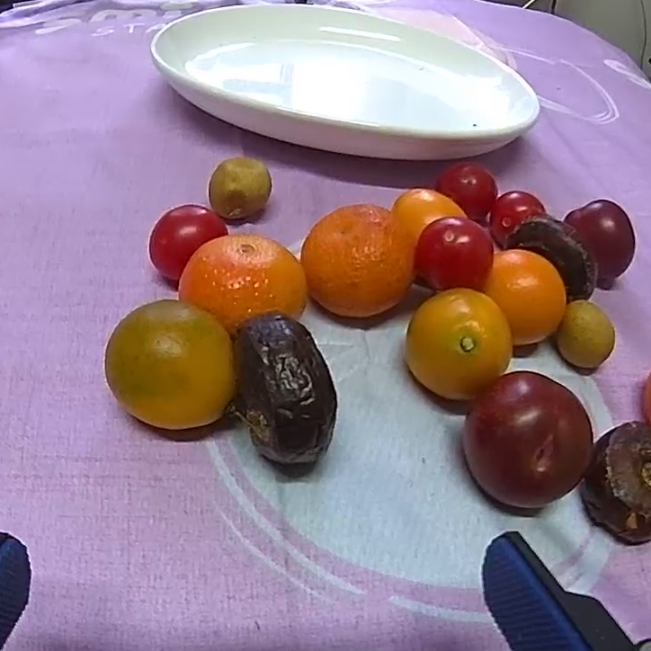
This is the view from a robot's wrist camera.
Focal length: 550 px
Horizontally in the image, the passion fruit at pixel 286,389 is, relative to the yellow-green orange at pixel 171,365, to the right.
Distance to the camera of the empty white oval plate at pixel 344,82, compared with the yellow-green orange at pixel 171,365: farther.
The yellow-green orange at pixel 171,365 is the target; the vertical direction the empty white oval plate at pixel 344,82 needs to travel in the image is down.
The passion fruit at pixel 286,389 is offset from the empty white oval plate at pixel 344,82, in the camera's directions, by 0.054 m to the left, 0.210 m down and 0.197 m back.
